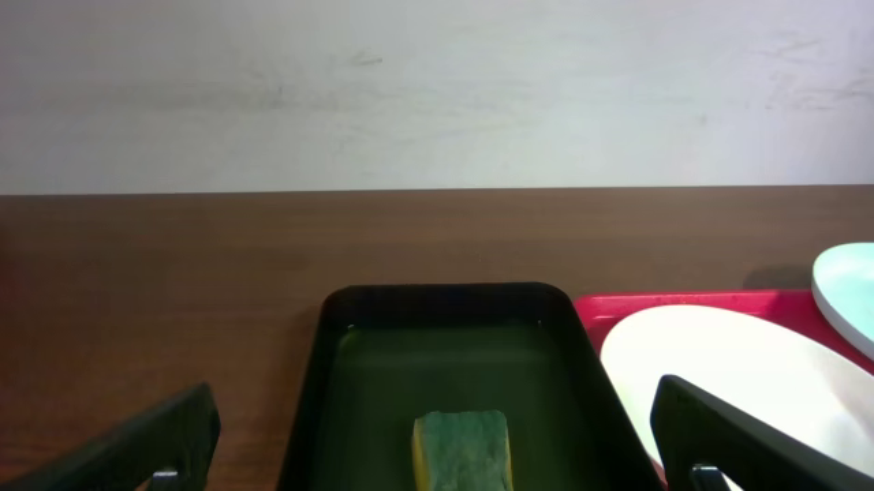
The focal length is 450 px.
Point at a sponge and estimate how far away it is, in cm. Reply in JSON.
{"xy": [459, 438], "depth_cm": 24.5}
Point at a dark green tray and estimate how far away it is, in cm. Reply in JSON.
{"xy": [426, 348], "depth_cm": 34.2}
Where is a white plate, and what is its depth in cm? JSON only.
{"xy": [772, 373], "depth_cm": 32.2}
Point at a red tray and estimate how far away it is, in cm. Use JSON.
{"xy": [784, 307], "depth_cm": 38.7}
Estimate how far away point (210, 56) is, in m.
0.527
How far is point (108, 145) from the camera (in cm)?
57.0
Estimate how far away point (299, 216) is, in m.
0.549
